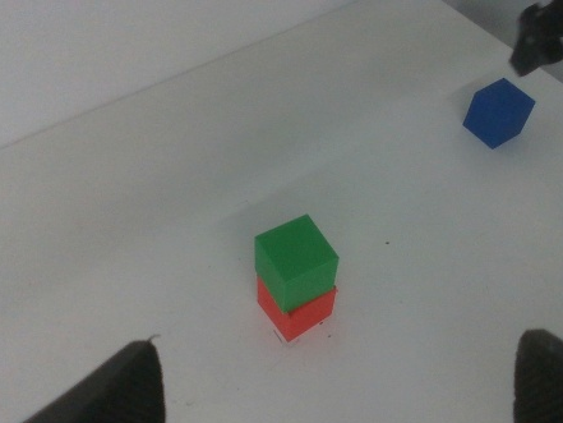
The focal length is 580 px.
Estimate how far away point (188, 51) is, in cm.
73.0
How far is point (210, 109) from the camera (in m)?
0.715
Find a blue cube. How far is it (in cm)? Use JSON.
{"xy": [498, 111], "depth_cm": 65.0}
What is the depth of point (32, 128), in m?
0.657
